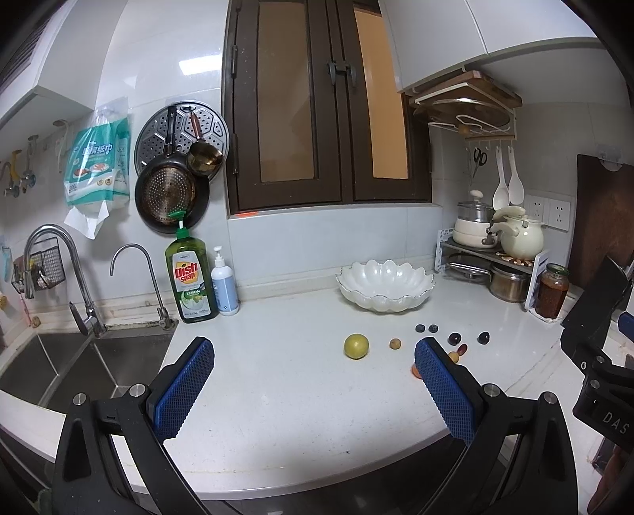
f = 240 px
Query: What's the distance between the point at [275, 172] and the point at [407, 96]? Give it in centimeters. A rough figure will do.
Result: 62
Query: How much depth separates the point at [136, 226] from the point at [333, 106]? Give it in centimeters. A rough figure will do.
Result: 12
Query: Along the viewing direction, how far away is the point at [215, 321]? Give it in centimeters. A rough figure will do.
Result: 61
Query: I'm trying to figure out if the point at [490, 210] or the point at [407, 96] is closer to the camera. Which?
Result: point at [490, 210]
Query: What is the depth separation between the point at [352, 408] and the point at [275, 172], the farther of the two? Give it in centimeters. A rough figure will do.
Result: 40
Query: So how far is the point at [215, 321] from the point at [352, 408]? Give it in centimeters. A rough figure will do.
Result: 43
